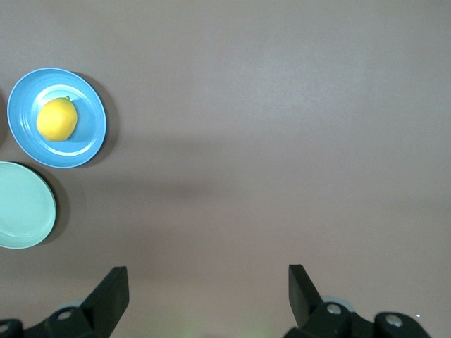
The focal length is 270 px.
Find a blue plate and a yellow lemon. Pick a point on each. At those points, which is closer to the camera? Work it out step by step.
Blue plate: at (89, 138), depth ≈ 56.7 cm
Yellow lemon: at (57, 118), depth ≈ 51.1 cm
Depths: 51.1 < 56.7
Answer: yellow lemon
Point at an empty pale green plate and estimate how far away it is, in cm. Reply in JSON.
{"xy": [25, 204], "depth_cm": 60.2}
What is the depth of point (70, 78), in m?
0.538
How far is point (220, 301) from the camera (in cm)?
64.7
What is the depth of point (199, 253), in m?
0.624
